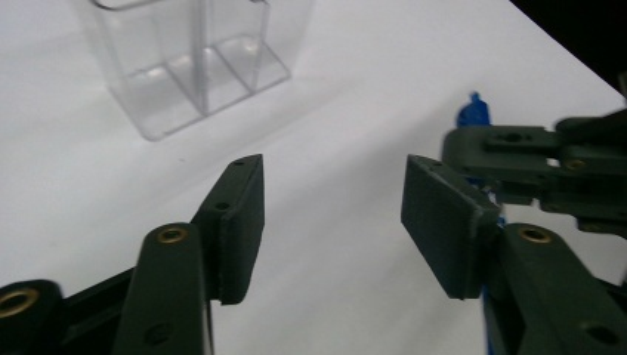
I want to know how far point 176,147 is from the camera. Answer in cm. approx. 21.4 cm
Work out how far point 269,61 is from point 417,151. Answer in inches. approx. 5.5 in
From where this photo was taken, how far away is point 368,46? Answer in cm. approx. 30.9 cm
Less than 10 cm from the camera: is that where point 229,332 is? no
